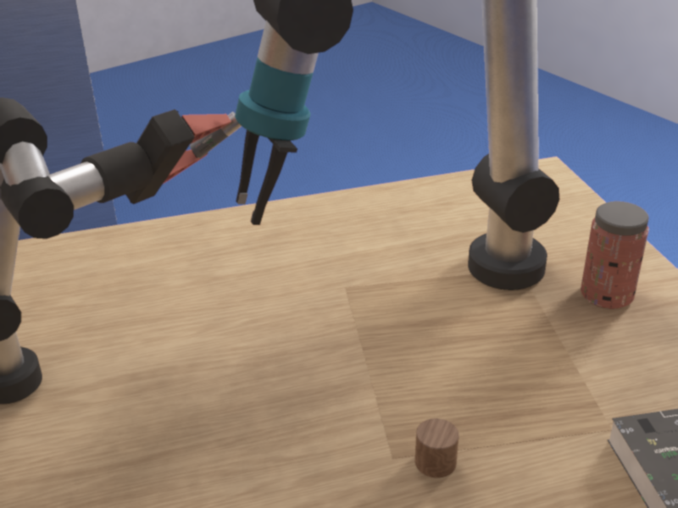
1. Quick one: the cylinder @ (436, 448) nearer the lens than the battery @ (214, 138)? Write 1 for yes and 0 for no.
1
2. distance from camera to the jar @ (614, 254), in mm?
About 1158 millimetres
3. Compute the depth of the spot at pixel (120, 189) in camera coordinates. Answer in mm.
About 988 millimetres
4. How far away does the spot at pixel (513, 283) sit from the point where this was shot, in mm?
About 1240 millimetres
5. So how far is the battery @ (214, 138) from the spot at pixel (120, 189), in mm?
About 159 millimetres
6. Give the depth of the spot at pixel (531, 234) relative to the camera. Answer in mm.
About 1239 millimetres
